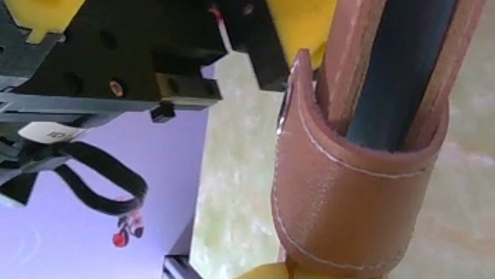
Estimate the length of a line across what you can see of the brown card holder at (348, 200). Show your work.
True size ≈ 1.9 cm
Edges: (329, 34), (455, 75)
Apparent size = sqrt((455 - 329)^2 + (75 - 34)^2) = 133 px
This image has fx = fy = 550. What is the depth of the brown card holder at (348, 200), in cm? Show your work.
Distance = focal length * true size / apparent size = 550 * 1.9 / 133 = 7.9 cm
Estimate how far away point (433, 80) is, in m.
0.082
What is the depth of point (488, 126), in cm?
28.3
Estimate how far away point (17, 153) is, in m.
0.198
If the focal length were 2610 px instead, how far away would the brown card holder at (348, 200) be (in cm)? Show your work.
Distance = focal length * true size / apparent size = 2610 * 1.9 / 133 = 37.3 cm
